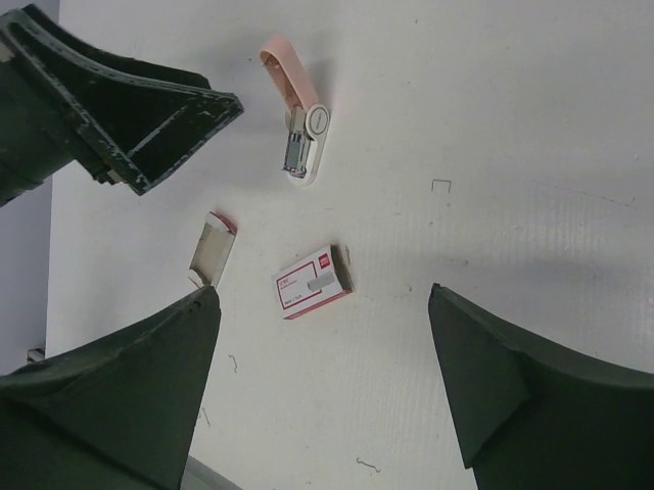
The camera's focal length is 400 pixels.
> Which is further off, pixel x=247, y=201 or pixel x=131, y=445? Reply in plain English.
Ranking pixel x=247, y=201 and pixel x=131, y=445 by depth, the farther comes out as pixel x=247, y=201.
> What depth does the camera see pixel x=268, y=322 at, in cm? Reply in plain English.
From the lens, pixel x=268, y=322 is about 35.7 cm away.
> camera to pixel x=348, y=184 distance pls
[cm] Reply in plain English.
Measured from the camera, pixel x=348, y=184 is 30.7 cm away.
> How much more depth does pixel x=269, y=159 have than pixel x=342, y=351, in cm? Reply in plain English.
The offset in depth of pixel x=269, y=159 relative to pixel x=342, y=351 is 5.1 cm.
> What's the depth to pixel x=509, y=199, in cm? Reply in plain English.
The scene depth at pixel x=509, y=199 is 23.8 cm.
